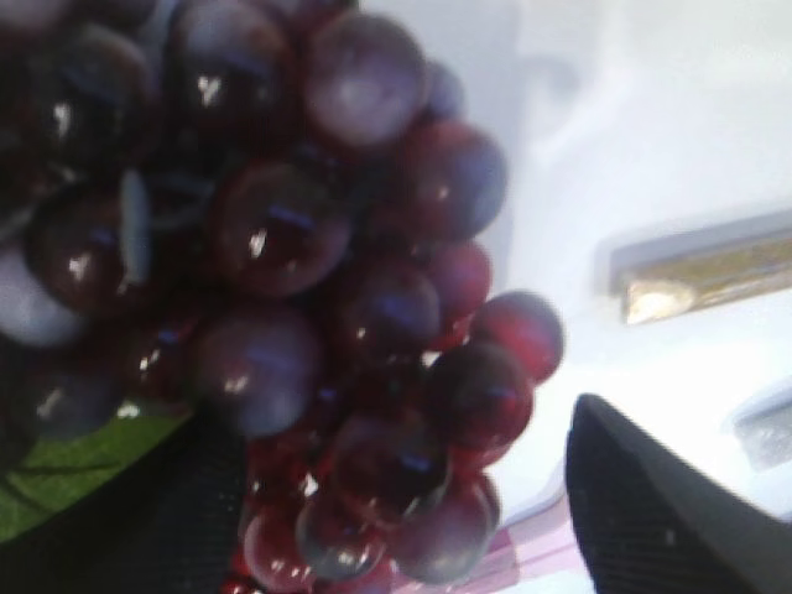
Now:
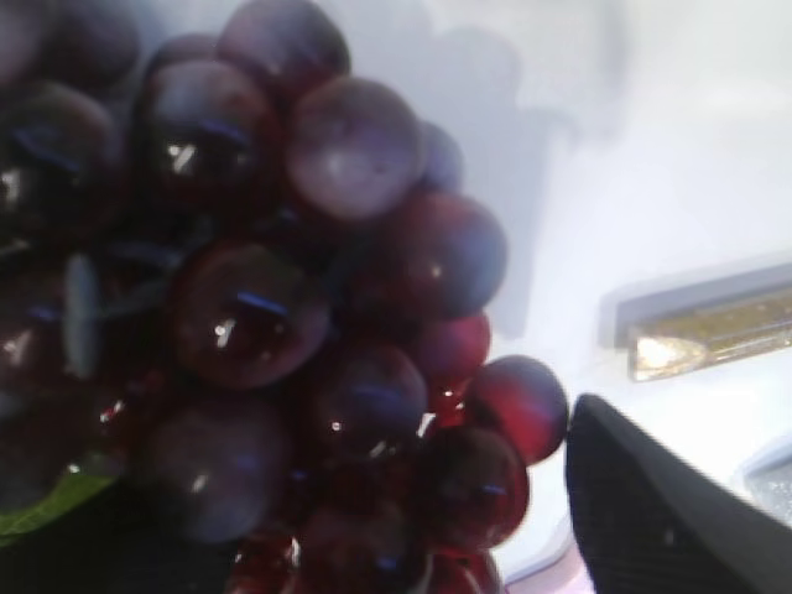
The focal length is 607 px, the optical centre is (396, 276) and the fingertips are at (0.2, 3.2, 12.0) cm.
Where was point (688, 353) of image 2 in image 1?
[679, 296]
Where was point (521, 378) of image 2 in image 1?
[523, 304]
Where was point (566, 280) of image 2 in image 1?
[561, 225]
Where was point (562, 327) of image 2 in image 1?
[558, 272]
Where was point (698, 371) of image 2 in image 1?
[689, 314]
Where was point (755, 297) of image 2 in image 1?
[743, 244]
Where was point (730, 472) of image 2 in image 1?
[721, 420]
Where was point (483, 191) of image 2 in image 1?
[484, 122]
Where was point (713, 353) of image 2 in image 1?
[702, 296]
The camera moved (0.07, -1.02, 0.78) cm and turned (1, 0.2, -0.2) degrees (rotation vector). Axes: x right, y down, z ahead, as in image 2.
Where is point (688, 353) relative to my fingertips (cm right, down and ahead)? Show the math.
Same point in image 1: (679, 296)
Lens distortion: small
With the camera's turn undone = (679, 296) rotated by (-1, -0.2, 0.2) degrees = (677, 308)
Parallax in y = 308 - 353 = -45 px
Pixels from centre = 308 - 276 = 32 px
Depth = (focal length * move down - pixels from centre * move ahead) / parallax = (607 * (-1.02) - 32 * 0.78) / (-45) = (-619.14 - 24.96) / (-45) = -644.1 / (-45) = 14.3 cm
Right of the camera = (x - centre x) * depth / focal length = (688 - 396) * 14.3 / 607 = 6.9 cm
Down from the camera = (y - centre y) * depth / focal length = (353 - 276) * 14.3 / 607 = 1.8 cm
Offset = (right, down, depth) - fingertips = (6.9, 1.8, 14.3) - (0.2, 3.2, 12.0) = (6.7, -1.4, 2.3) cm
Would the fingertips close on that exact spot? no
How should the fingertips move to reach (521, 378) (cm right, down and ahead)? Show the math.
Same point in image 1: (523, 304)
Lens distortion: small
With the camera's turn undone = (523, 304) rotated by (-1, -0.2, 0.2) degrees = (521, 315)
Parallax in y = 315 - 378 = -63 px
Pixels from centre = 315 - 276 = 39 px
Depth = (focal length * move down - pixels from centre * move ahead) / parallax = (607 * (-1.02) - 39 * 0.78) / (-63) = (-619.14 - 30.42) / (-63) = -649.56 / (-63) = 10.3 cm
Right of the camera = (x - centre x) * depth / focal length = (521 - 396) * 10.3 / 607 = 2.1 cm
Down from the camera = (y - centre y) * depth / focal length = (378 - 276) * 10.3 / 607 = 1.7 cm
Offset = (right, down, depth) - fingertips = (2.1, 1.7, 10.3) - (0.2, 3.2, 12.0) = (1.9, -1.5, -1.7) cm
Would the fingertips close on that exact spot? no
